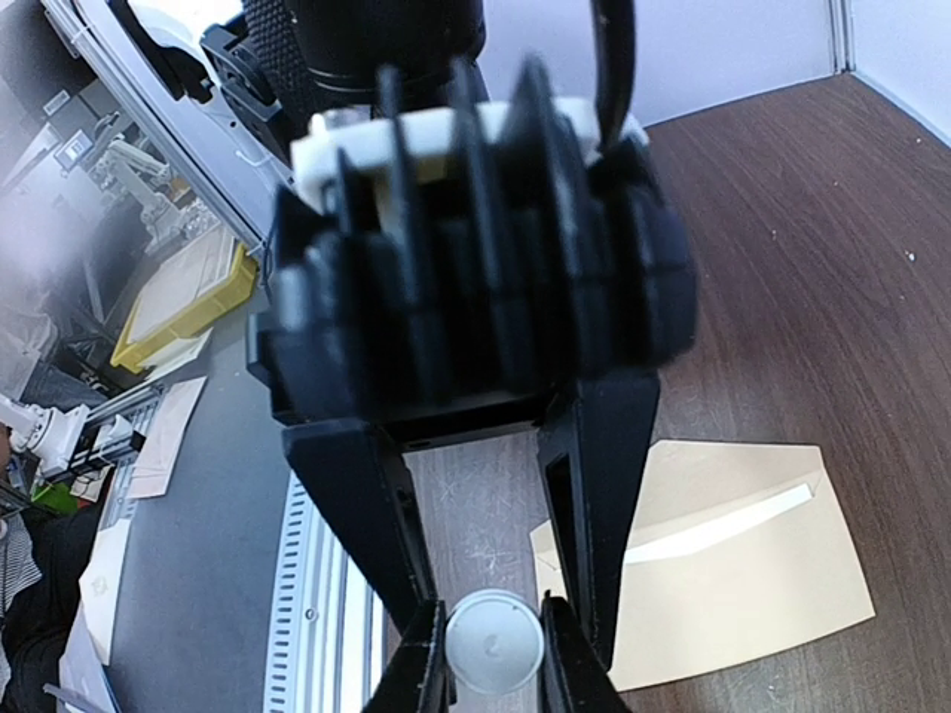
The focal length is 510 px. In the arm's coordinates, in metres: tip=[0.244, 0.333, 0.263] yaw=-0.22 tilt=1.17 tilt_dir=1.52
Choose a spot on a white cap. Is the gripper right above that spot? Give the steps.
White cap: at (494, 632)
Where the gripper would land: (490, 623)
Offset right in the picture ≈ 0.003 m
Offset up in the picture ≈ -0.003 m
Picture right, in the arm's axes = (cos(yaw), sin(yaw)) = (cos(-0.22), sin(-0.22)) = (0.976, -0.218)
Picture up, in the arm's axes = (-sin(yaw), cos(yaw)) = (0.218, 0.976)
Move = offset right · picture right + offset up · picture up = 0.003 · (0.976, -0.218) + (-0.003) · (0.218, 0.976) = (0.002, -0.004) m
Target = tip + move = (0.244, 0.333) + (0.002, -0.004) = (0.246, 0.329) m
Distance to move = √(0.002² + (-0.004)²) = 0.004 m
Lined up (within 0.02 m)? 0.004 < 0.02, so yes
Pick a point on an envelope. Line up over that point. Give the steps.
Envelope: at (745, 571)
Where the gripper would land: (490, 623)
Offset right in the picture ≈ 0.078 m
Offset up in the picture ≈ 0.056 m
Picture right, in the arm's axes = (cos(yaw), sin(yaw)) = (cos(-0.22), sin(-0.22)) = (0.976, -0.218)
Picture up, in the arm's axes = (-sin(yaw), cos(yaw)) = (0.218, 0.976)
Move = offset right · picture right + offset up · picture up = 0.078 · (0.976, -0.218) + 0.056 · (0.218, 0.976) = (0.088, 0.038) m
Target = tip + move = (0.244, 0.333) + (0.088, 0.038) = (0.332, 0.371) m
Distance to move = √(0.088² + 0.038²) = 0.096 m
Already lined up (within 0.02 m)? 0.096 ≥ 0.02, so no
